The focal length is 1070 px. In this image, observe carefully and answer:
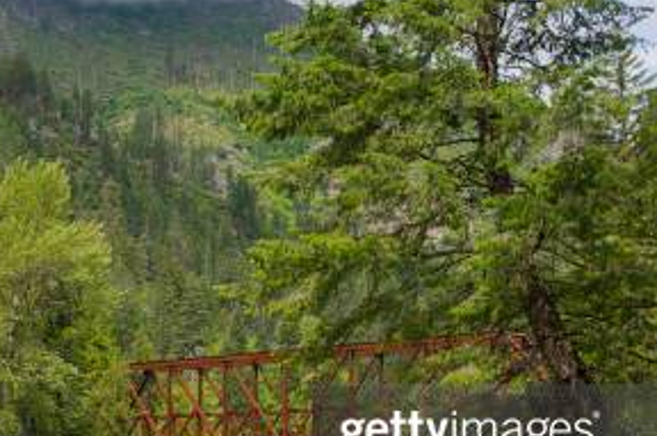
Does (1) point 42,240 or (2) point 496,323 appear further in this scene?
(1) point 42,240

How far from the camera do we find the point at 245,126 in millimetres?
8289

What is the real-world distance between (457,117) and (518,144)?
533 mm

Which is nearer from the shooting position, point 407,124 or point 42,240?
point 407,124

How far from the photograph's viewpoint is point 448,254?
7567 mm

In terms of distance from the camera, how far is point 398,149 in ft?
24.6

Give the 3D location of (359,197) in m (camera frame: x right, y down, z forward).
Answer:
(0.20, -0.13, 7.28)

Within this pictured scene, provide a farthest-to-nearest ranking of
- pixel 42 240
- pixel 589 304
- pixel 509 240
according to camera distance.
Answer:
pixel 42 240
pixel 589 304
pixel 509 240

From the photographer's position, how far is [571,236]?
286 inches

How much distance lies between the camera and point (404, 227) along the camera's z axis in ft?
24.7

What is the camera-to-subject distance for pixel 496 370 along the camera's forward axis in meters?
8.36

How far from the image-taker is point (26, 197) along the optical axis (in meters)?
39.2

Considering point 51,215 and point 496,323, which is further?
point 51,215

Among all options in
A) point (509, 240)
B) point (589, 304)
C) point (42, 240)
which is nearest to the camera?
point (509, 240)

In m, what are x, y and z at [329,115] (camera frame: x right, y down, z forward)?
(0.00, -0.73, 7.73)

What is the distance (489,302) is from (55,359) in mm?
31763

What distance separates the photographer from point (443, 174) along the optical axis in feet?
23.4

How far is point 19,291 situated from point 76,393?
4.67 metres

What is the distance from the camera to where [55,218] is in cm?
4018

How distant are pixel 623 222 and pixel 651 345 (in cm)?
123

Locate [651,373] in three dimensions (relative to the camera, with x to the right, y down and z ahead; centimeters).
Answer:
(241, 118, 836)

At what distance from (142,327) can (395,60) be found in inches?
2502

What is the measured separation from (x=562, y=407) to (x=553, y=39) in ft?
9.43
